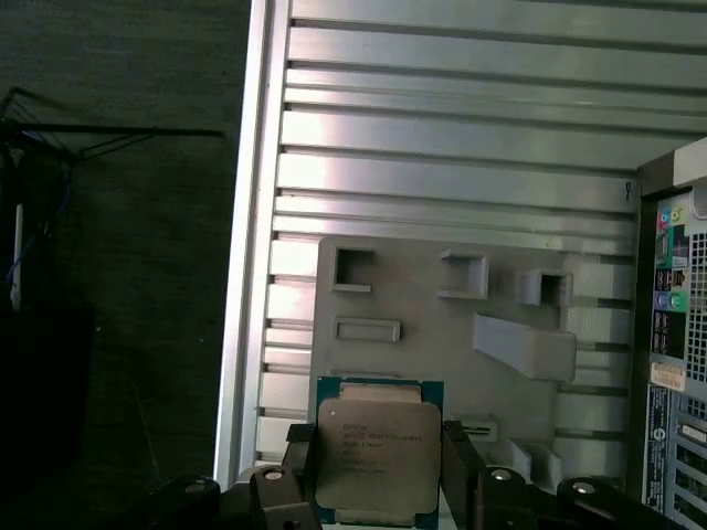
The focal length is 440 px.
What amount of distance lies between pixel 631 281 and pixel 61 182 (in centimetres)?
135.6

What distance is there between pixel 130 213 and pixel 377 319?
43.85 inches

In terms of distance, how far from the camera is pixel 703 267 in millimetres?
325

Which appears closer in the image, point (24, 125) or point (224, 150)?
point (24, 125)

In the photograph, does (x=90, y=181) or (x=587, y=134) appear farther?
(x=90, y=181)

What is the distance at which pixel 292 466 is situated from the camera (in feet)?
0.41

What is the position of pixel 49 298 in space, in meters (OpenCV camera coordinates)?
(-0.857, 0.082, 1.231)

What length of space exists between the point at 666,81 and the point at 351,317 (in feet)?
1.19

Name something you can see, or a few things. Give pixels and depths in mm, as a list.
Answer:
- grey fixture tray [443,320]: 388 mm

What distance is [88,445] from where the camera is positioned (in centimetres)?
122.6

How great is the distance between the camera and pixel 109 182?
126.3cm

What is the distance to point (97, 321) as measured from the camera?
124.1 centimetres

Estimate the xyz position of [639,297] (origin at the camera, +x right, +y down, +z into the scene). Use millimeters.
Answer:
(250, 24, 377)

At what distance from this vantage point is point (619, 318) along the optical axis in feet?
1.29

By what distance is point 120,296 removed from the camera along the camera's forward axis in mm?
1244

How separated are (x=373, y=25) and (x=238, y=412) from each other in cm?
37.8

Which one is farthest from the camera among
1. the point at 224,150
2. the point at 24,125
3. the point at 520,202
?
the point at 224,150

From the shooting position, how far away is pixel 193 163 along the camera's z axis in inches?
49.55
